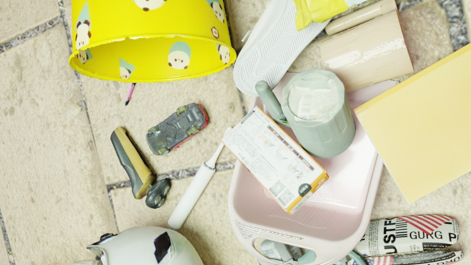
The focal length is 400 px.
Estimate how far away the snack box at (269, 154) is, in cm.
55.7
